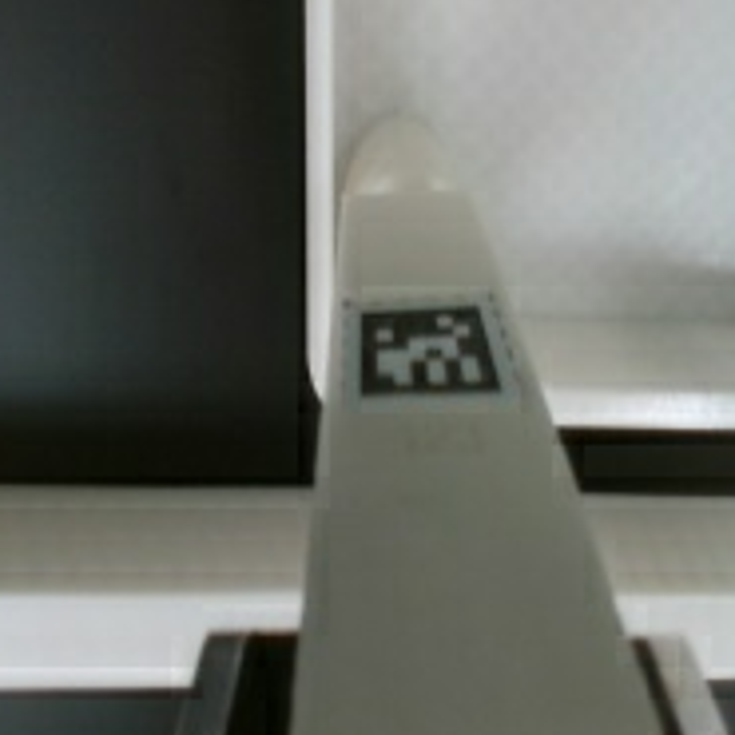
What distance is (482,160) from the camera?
186 mm

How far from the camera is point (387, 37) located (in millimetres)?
175

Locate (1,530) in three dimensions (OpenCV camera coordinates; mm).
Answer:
(-113, 28, 202)

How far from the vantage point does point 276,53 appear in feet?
0.575

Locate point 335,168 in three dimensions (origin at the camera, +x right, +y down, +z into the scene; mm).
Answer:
(-9, -33, 184)

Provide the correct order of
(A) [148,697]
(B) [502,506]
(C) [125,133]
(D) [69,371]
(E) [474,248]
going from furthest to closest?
(A) [148,697]
(D) [69,371]
(C) [125,133]
(E) [474,248]
(B) [502,506]

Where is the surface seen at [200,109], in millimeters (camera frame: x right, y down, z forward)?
(-47, -41, 179)

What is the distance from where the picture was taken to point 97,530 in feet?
0.667

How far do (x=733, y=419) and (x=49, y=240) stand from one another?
0.203 m

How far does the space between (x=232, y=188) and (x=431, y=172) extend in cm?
5.8

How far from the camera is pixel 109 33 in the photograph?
173mm

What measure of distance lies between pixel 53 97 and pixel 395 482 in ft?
0.475

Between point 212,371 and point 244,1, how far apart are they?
0.218ft

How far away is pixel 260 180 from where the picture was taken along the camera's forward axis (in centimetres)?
18.5

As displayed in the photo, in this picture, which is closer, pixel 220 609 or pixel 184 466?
pixel 220 609

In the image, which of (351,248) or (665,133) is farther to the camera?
(665,133)

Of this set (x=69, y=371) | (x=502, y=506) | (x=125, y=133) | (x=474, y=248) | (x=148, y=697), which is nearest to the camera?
(x=502, y=506)

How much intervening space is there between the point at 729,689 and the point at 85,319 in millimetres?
252

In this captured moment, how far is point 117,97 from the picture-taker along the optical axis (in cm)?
17.8

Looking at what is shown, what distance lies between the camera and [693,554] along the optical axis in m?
0.209

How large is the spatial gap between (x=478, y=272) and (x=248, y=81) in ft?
0.294

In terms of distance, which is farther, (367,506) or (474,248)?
(474,248)

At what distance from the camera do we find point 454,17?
0.571 feet
